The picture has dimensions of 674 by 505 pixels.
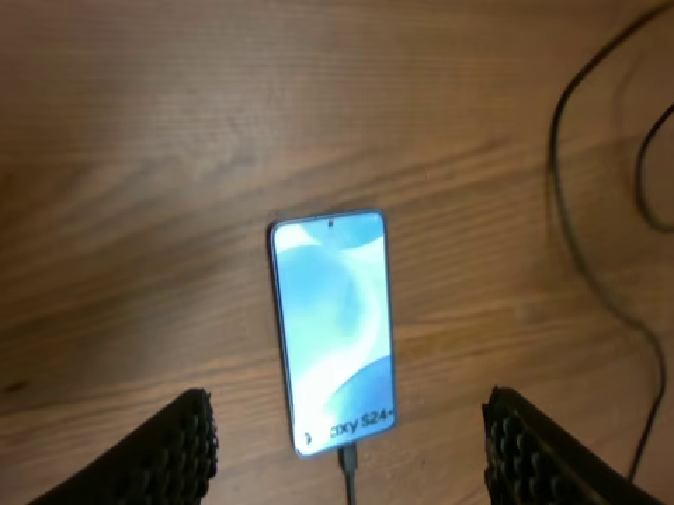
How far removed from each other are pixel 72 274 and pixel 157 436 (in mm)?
196

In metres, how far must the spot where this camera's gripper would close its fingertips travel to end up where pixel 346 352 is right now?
0.203

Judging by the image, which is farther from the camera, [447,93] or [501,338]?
[501,338]

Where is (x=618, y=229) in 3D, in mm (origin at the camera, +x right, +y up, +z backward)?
(243, 20, -392)

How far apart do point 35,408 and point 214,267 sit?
0.117 metres

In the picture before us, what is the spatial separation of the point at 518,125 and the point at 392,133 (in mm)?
105

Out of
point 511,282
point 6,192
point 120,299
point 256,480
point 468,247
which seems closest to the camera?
point 6,192

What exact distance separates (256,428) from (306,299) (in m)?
0.090

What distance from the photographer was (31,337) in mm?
231

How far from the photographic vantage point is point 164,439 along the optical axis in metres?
0.073

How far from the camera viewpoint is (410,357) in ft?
1.075

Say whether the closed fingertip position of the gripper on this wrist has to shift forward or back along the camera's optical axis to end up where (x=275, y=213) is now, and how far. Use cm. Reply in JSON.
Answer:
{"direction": "forward", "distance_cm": 17.6}

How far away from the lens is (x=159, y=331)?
0.840ft

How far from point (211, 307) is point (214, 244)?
0.122ft

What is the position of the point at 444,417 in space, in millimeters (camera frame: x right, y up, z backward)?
(83, -127, -350)

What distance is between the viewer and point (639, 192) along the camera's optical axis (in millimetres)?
393

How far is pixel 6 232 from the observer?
22.0cm

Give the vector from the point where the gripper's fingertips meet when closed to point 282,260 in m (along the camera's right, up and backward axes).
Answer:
(-0.031, 0.029, -0.174)

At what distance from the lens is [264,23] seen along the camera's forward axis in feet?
0.821

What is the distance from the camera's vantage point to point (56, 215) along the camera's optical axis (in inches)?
8.93

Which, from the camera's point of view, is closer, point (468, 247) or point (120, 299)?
point (120, 299)

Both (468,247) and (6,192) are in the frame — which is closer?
(6,192)

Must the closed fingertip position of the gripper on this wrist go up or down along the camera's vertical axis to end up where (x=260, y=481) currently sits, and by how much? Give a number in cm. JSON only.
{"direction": "down", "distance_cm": 11.6}

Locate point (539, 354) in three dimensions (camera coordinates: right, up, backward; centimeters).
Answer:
(16.9, -8.5, -37.9)

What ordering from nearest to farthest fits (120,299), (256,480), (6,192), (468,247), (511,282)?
1. (6,192)
2. (120,299)
3. (256,480)
4. (468,247)
5. (511,282)

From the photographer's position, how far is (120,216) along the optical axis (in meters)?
0.238

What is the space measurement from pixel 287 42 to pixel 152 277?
0.151 meters
